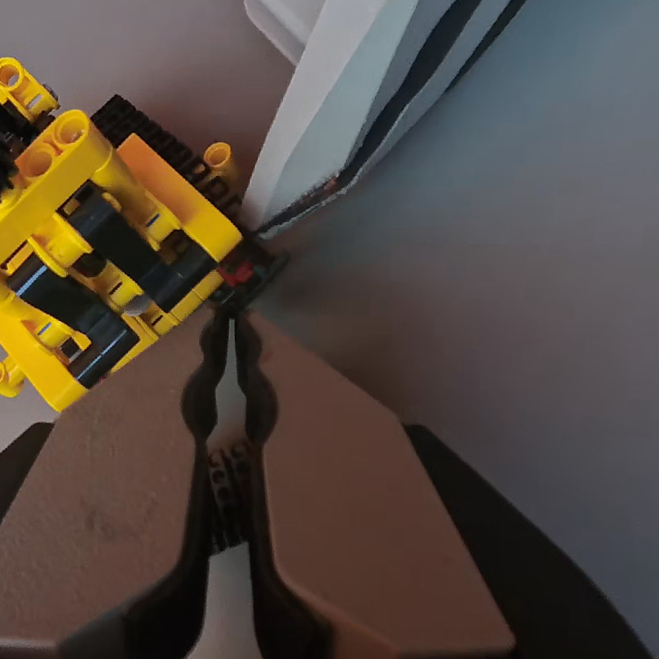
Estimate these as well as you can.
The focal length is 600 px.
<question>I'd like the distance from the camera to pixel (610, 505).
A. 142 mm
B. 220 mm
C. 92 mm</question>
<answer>A</answer>
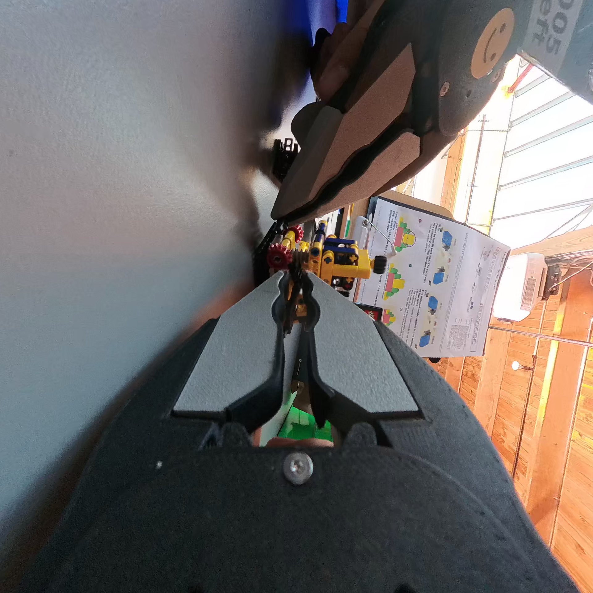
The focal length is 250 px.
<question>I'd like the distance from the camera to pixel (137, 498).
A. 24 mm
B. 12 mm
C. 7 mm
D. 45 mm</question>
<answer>D</answer>
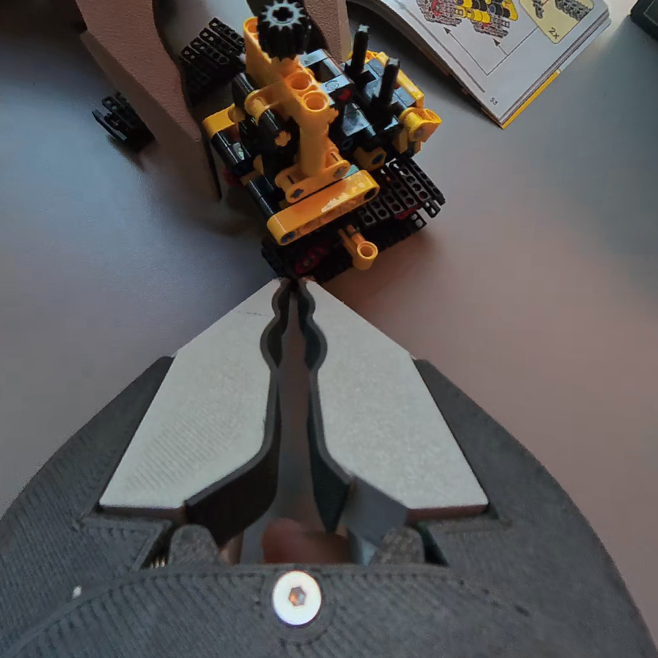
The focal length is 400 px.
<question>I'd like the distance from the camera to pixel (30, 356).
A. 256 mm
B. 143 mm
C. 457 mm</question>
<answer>B</answer>
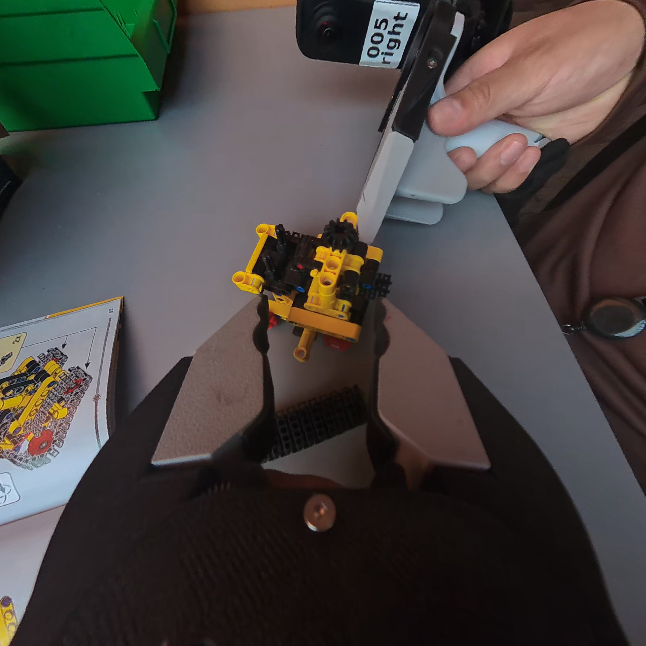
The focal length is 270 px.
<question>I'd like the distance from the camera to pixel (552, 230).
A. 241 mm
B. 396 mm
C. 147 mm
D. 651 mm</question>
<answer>A</answer>
